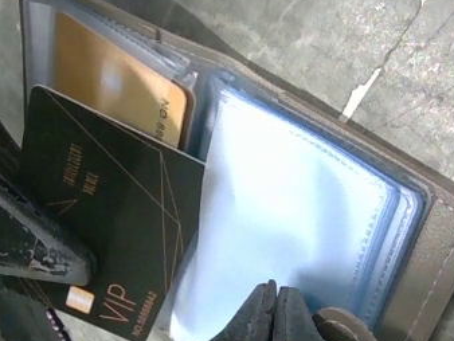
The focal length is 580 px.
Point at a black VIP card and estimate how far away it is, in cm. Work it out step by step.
Position in the image: (112, 181)
Opposite edges: (27, 187), (182, 256)
Size in pixels = √((182 - 27)² + (256 - 187)²) = 170 px
Actual size ≈ 5.0 cm
Depth = focal length × actual size / size in pixels = 580 × 5.0 / 170 = 17.1 cm
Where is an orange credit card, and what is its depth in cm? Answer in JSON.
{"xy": [101, 77], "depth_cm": 17.0}
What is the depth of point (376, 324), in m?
0.14
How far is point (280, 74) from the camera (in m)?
0.14
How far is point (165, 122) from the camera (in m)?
0.16
